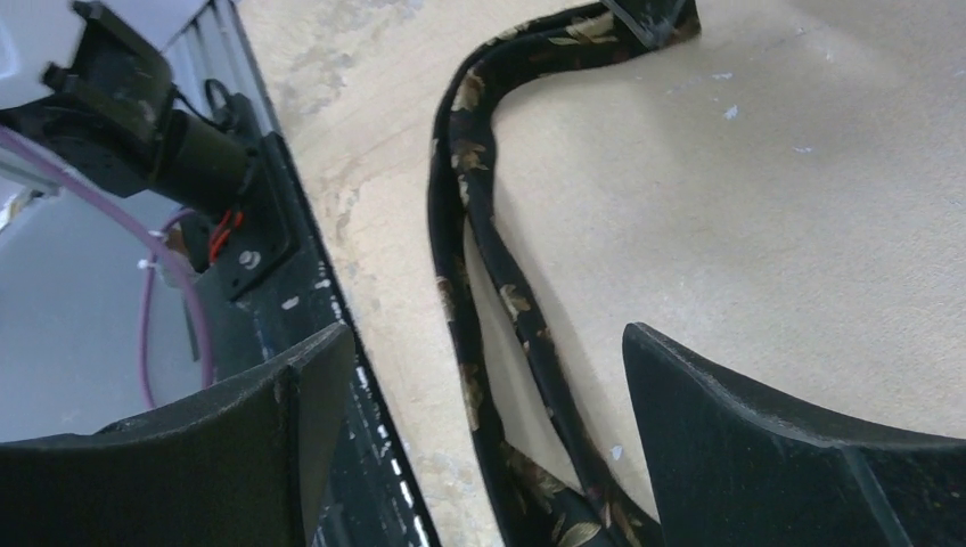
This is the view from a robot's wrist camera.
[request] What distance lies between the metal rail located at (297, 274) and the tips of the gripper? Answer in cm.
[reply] 23.1
